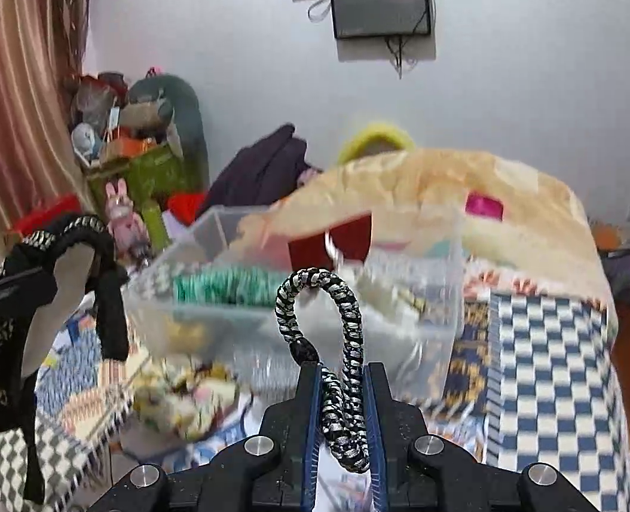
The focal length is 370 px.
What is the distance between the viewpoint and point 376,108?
1.530 metres

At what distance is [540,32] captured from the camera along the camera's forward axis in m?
1.101

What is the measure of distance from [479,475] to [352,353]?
6.1 centimetres

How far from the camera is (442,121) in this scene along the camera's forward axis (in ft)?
4.791

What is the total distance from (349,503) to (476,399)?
11.6 centimetres

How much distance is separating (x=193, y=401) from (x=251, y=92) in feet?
5.563

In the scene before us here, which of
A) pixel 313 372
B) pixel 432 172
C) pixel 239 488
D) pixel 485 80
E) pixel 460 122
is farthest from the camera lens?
pixel 460 122

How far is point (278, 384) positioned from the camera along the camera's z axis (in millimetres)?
219

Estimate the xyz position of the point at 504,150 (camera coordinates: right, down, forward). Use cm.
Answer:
(81.6, -47.8, 142.3)

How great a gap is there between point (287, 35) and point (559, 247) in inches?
56.80

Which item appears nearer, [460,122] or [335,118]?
[460,122]

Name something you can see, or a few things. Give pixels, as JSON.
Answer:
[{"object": "cord", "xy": [348, 320]}]

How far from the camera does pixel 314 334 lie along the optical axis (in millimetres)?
226

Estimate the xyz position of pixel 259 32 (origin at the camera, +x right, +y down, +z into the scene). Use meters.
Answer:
(-0.270, -1.048, 1.493)

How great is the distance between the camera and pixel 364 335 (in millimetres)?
210

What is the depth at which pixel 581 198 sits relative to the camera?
4.520ft

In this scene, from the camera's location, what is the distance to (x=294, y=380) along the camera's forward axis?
0.706 ft

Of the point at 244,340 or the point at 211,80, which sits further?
the point at 211,80
